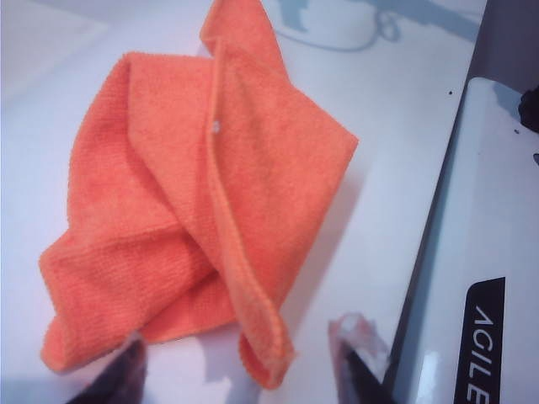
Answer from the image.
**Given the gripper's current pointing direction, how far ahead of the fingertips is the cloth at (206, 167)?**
Depth-wise, along the approach, the cloth at (206, 167) lies in front of the fingers by 8.6 cm.

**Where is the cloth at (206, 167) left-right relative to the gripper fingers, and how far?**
In the left-right direction, the cloth at (206, 167) is displaced from the claw by 2.2 cm to the left.

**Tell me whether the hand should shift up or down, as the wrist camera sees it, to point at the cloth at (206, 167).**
In image space, the end effector points at the cloth at (206, 167) after moving up.

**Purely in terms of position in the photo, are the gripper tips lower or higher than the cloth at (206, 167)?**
The gripper tips are lower in the photo.

